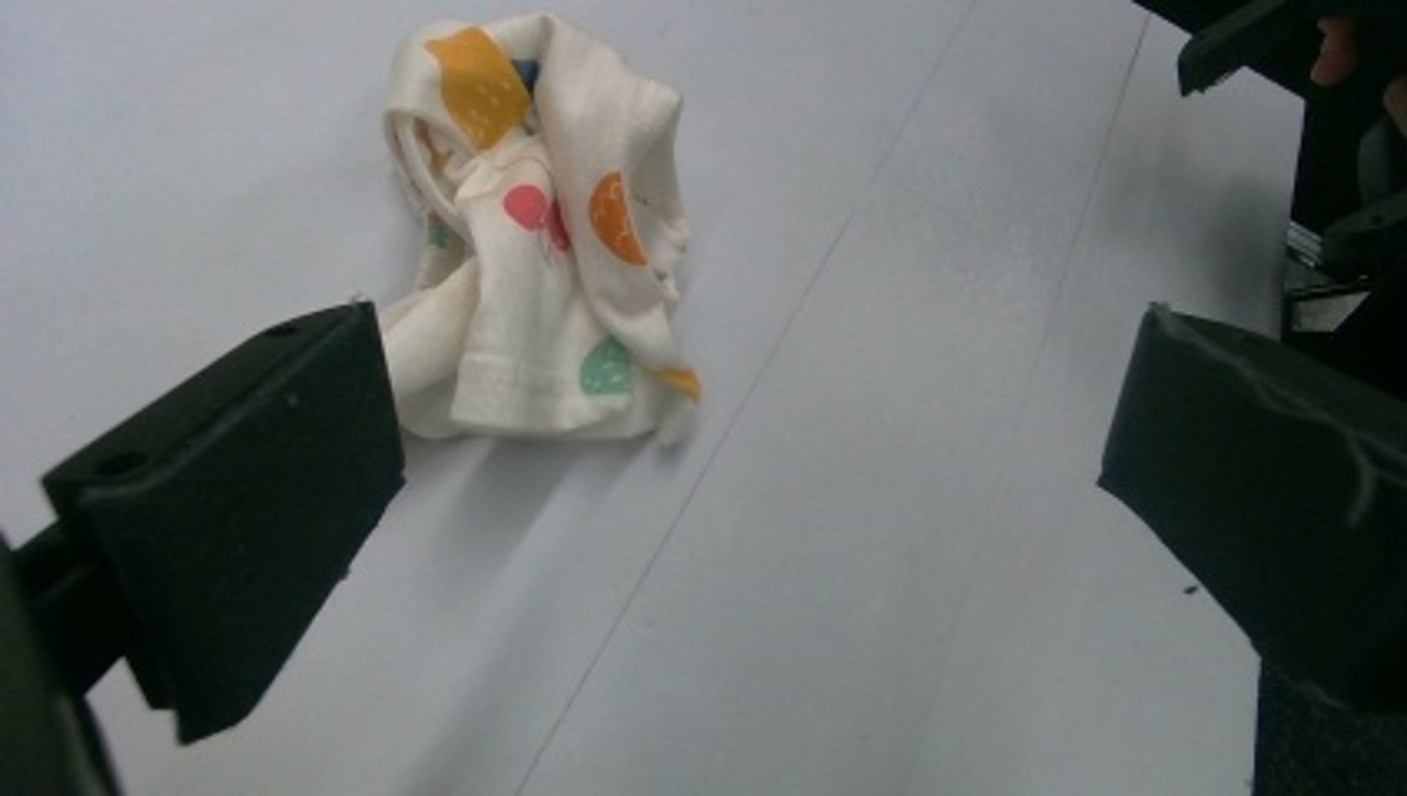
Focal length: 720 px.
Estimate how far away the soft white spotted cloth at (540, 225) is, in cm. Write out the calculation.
Real size ~ 7.7 cm
Opposite edges: (427, 224), (686, 228)
Size in the image = sqrt((686 - 427)**2 + (228 - 224)**2) = 259 px
Depth = focal length * real size / size in the image = 720 * 7.7 / 259 = 21.4 cm
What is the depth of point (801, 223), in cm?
27.9
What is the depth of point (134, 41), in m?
0.24
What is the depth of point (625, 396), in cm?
19.5
